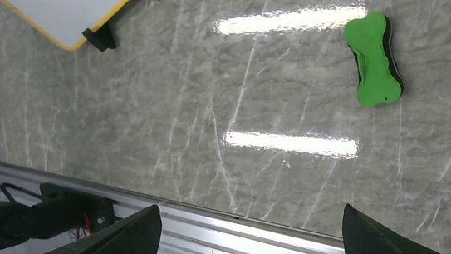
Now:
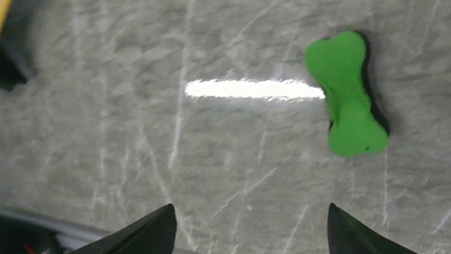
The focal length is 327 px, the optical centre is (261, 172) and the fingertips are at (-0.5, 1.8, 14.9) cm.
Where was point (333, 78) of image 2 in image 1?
[363, 45]
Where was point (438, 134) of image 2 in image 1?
[439, 92]
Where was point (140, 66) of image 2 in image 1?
[220, 49]
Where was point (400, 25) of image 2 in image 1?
[411, 12]
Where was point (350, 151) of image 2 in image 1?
[373, 102]
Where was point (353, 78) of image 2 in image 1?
[377, 45]
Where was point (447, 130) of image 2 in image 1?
[446, 88]
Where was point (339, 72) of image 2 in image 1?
[367, 41]
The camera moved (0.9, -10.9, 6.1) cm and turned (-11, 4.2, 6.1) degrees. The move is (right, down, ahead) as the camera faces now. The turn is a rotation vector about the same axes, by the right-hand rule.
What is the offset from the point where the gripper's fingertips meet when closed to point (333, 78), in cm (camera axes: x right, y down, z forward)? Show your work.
Same point in image 1: (363, 45)
Lens distortion: small
With the camera's turn undone = (363, 45) rotated by (11, -4.2, -6.1) degrees = (328, -41)
Disparity in y = -41 - 78 = -119 px
Pixels from centre = -41 - 172 = -213 px
Depth = (focal length * move down - pixels from centre * move ahead) / disparity = (327 * (-10.9) - (-213) * 6.1) / (-119) = (-3564.3 - (-1299.3)) / (-119) = -2265 / (-119) = 19.0 cm
Right of the camera = (x - centre x) * depth / focal length = (333 - 261) * 19.0 / 327 = 4.2 cm
Down from the camera = (y - centre y) * depth / focal length = (78 - 172) * 19.0 / 327 = -5.5 cm
Offset = (right, down, depth) - fingertips = (4.2, -5.5, 19.0) - (-0.5, 1.8, 14.9) = (4.7, -7.3, 4.1) cm
Between the fingers? no
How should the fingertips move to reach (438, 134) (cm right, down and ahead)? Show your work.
Same point in image 1: (439, 92)
Lens distortion: small
With the camera's turn undone = (439, 92) rotated by (11, -4.2, -6.1) degrees = (408, 7)
Disparity in y = 7 - 134 = -127 px
Pixels from centre = 7 - 172 = -165 px
Depth = (focal length * move down - pixels from centre * move ahead) / disparity = (327 * (-10.9) - (-165) * 6.1) / (-127) = (-3564.3 - (-1006.5)) / (-127) = -2557.8 / (-127) = 20.1 cm
Right of the camera = (x - centre x) * depth / focal length = (438 - 261) * 20.1 / 327 = 10.9 cm
Down from the camera = (y - centre y) * depth / focal length = (134 - 172) * 20.1 / 327 = -2.3 cm
Offset = (right, down, depth) - fingertips = (10.9, -2.3, 20.1) - (-0.5, 1.8, 14.9) = (11.4, -4.1, 5.2) cm
Between the fingers? no
